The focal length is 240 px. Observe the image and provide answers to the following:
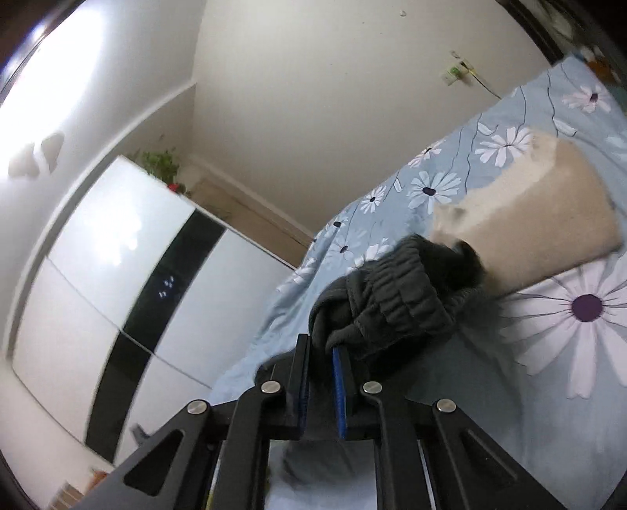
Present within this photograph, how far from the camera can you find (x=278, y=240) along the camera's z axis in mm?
3150

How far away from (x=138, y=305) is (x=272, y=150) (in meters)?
1.907

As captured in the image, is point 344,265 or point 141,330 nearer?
point 344,265

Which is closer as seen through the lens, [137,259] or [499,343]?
[499,343]

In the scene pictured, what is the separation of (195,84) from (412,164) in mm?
2417

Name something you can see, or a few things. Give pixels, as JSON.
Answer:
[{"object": "floral duvet", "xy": [568, 373]}, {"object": "beige garment", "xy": [537, 219]}]

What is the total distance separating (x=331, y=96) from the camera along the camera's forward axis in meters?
1.481

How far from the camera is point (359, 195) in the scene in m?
2.341

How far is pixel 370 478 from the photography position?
0.669ft

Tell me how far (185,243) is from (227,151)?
1589 millimetres

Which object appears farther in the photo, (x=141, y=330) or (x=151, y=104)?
(x=151, y=104)

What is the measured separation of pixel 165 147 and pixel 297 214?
1906 mm

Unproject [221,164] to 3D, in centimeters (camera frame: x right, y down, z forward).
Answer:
(-123.3, -142.9, 269.6)

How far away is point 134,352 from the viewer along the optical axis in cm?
116.2

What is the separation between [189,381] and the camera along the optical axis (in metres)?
1.284

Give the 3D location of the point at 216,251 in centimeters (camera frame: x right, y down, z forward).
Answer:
(-70.7, -16.8, 157.0)

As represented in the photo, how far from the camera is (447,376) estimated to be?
0.229 m

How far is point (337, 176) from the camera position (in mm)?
2238
